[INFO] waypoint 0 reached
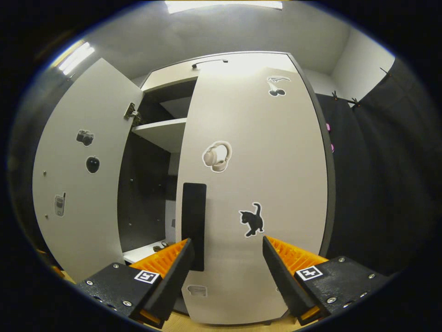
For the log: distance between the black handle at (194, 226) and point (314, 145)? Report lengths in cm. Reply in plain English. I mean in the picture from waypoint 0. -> Close to 26.0 centimeters.
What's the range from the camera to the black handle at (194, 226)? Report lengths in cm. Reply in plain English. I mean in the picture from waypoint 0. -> Maybe 20.0 centimeters.
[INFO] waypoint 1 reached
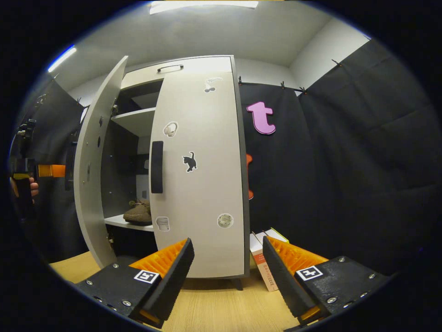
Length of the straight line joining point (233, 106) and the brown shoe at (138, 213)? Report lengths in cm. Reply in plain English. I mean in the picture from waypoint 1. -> Around 48.7 centimeters, point to point.
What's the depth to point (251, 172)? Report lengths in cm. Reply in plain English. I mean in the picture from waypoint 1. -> Depth: 87.8 centimeters.
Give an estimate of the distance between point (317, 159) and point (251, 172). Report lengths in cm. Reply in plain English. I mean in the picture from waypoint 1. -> 49.0 centimeters
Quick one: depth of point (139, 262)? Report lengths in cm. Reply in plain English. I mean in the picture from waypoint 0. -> Roughly 7.7 centimeters.
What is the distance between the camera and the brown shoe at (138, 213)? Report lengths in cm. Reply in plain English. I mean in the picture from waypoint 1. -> Close to 38.6 centimeters.
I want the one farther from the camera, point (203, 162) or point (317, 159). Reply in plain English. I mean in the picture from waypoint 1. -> Point (317, 159) sits farther back.
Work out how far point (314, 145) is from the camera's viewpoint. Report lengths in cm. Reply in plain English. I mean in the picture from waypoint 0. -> 23.0 centimeters, roughly.
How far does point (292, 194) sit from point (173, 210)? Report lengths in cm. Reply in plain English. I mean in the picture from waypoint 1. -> ~74.5 centimeters
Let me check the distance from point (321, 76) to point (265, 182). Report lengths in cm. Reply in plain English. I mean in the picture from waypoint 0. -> It's about 186.0 centimeters.
